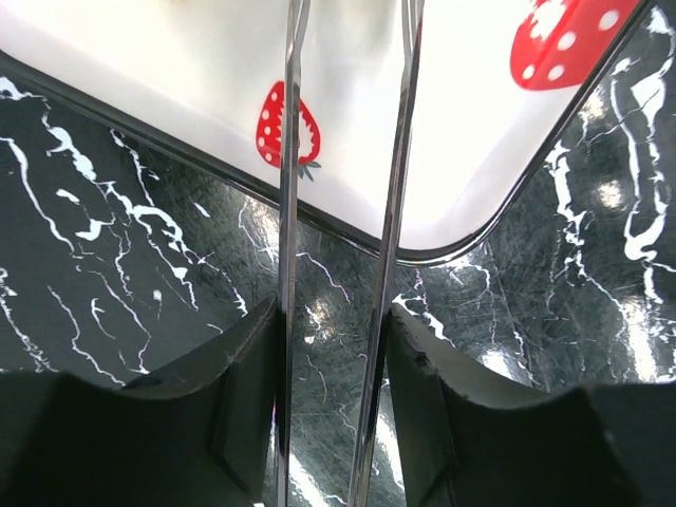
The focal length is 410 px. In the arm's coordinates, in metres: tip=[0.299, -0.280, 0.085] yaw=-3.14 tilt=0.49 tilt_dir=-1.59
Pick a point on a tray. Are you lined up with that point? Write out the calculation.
Tray: at (182, 73)
Where the gripper would land: (334, 242)
Error right in the image ≈ -0.069 m
Error up in the image ≈ 0.081 m
Image right, in the arm's axes = (cos(yaw), sin(yaw)) = (cos(-3.14), sin(-3.14)) = (-1.000, -0.002)
Image up, in the arm's axes = (-sin(yaw), cos(yaw)) = (0.002, -1.000)
Move = error right · image right + error up · image up = -0.069 · (-1.000, -0.002) + 0.081 · (0.002, -1.000) = (0.069, -0.081) m
New position = tip + move = (0.299, -0.280) + (0.069, -0.081) = (0.368, -0.361) m
Distance to move = √(0.069² + (-0.081)²) = 0.106 m
Lined up (within 0.02 m)? 0.106 ≥ 0.02, so no
